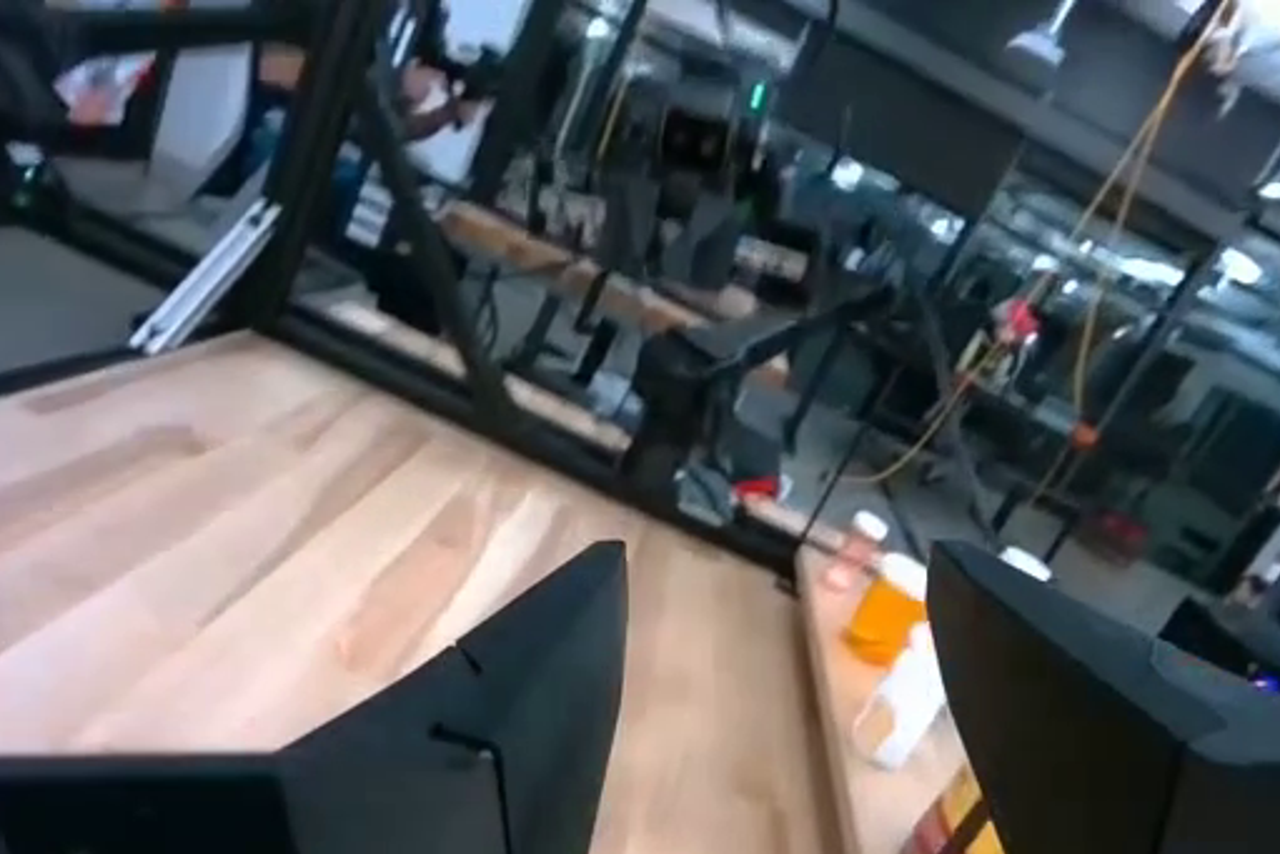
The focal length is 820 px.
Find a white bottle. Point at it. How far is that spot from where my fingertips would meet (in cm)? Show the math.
Where the fingertips would meet: at (805, 584), depth ≈ 10.9 cm
White bottle: at (903, 709), depth ≈ 43.8 cm
Forward = object depth - fingertip depth = 43.8 - 10.9 = 32.9 cm
Right of the fingertips ≈ 8.5 cm
Down from the fingertips ≈ 12.4 cm
Distance = √(forward² + right² + down²) = √(32.9² + 8.5² + 12.4²) = 36.2 cm
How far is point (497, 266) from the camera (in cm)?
177.9
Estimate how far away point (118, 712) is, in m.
0.317
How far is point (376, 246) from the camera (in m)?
1.739
